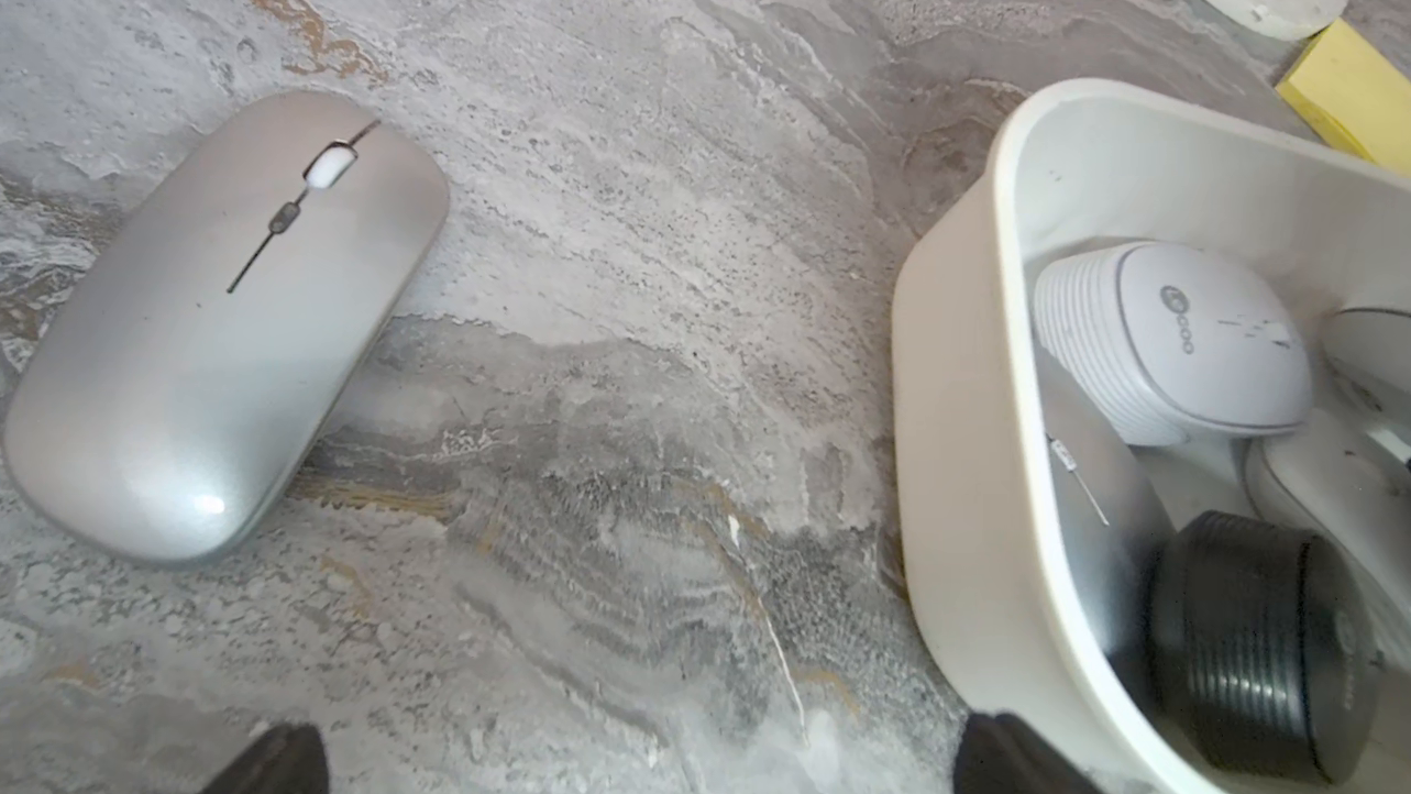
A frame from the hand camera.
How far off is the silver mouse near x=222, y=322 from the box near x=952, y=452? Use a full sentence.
Between the box near x=952, y=452 and the silver mouse near x=222, y=322, the distance is 162 mm.
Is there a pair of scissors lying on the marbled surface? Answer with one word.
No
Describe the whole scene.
A silver computer mouse lies on a grey marbled surface at the left. At the right is a white bin holding several items, including a white ribbed one, a black ribbed one and a grey mouse. A yellow block sits in the top right corner, and two dark gripper tips show at the bottom edge.
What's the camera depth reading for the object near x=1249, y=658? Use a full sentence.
The object near x=1249, y=658 sits 166 mm from the camera.
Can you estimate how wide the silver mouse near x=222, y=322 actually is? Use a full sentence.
The width across the silver mouse near x=222, y=322 works out to 55 mm.
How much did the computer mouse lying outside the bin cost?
The photo doesn't show its price, so I can't tell.
